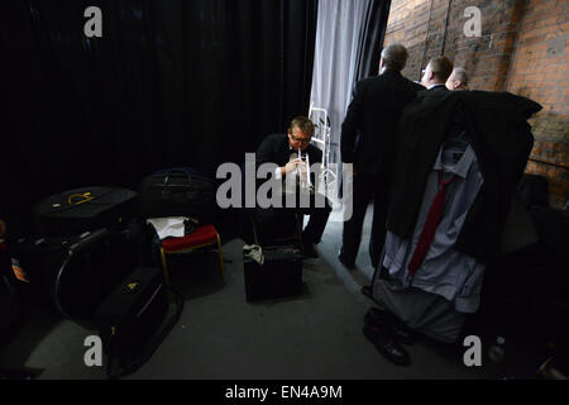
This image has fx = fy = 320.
> distance camera the black suit jacket at (488, 146)
approx. 1.48 m
> Camera distance of the standing man in dark suit at (372, 148)?
approx. 2.19 m
> How far is the black trousers at (358, 217) from me, looking through this camera?
approx. 2.40 m
> What's the depth to the point at (431, 260)?
approx. 1.71 m
> Is the garment on hanger at (440, 244) at less than 0.7 m from the camera? (yes/no)
no
> Does the point at (180, 141) fall at a range of less than 1 m from the camera? (yes/no)
no
> The point at (281, 171) closer than 1 m to the lens? (yes/no)
no
> the depth at the point at (53, 210)?
approx. 1.88 m
